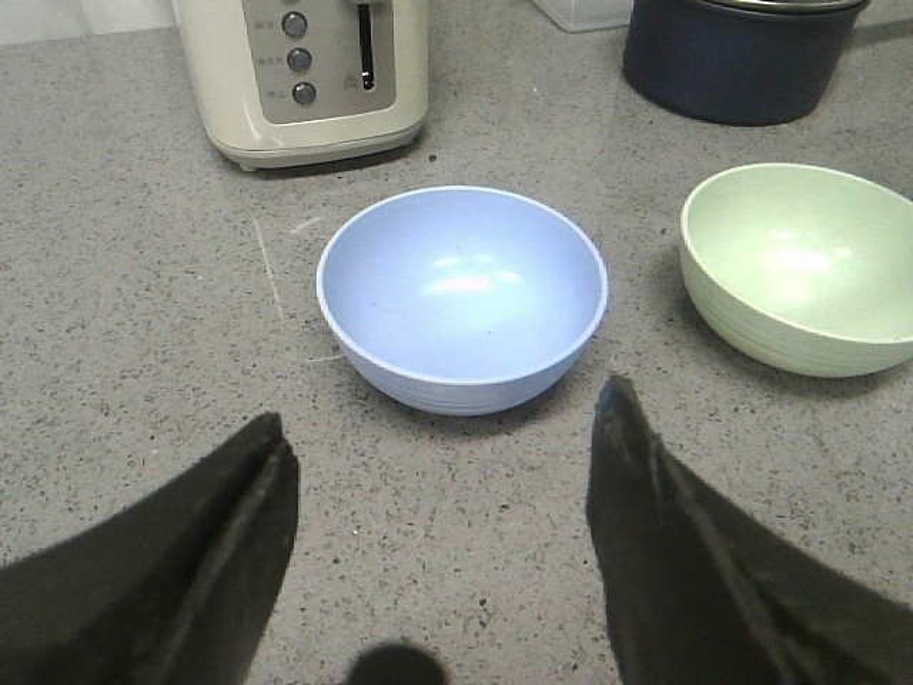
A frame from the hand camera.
Q1. Across the image, toward the blue bowl near (461, 293), which way does the green bowl near (796, 250) need to go? Left or right?
A1. Left

Q2. Would the gripper's fingertips be short of the blue bowl near (461, 293) after a 0.13 metres push forward?
A2. Yep

